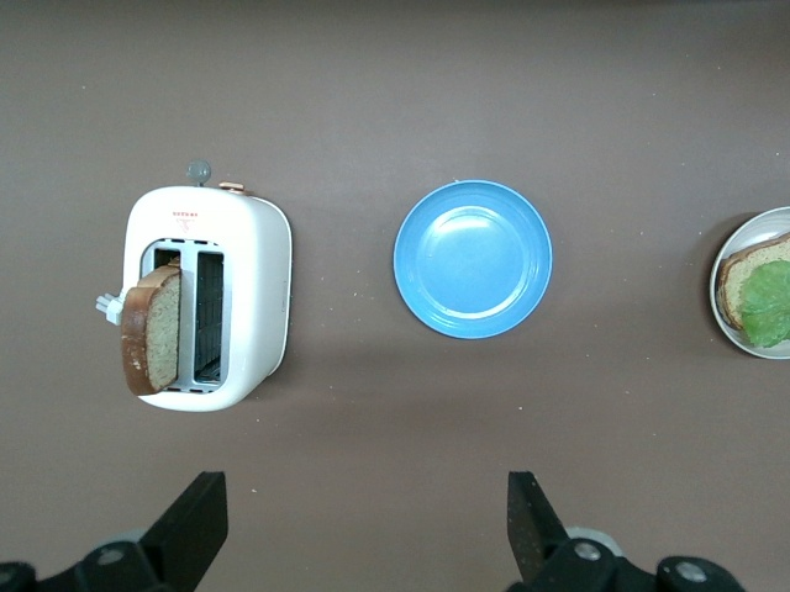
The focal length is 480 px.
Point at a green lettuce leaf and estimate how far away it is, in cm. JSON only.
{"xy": [767, 289], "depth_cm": 59.4}
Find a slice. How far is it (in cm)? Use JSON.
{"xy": [149, 321], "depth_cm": 39.7}
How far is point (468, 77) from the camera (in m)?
0.595
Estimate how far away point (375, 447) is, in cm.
64.8
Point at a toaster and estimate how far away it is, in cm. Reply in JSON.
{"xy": [228, 237], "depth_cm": 45.3}
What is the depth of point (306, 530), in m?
0.660
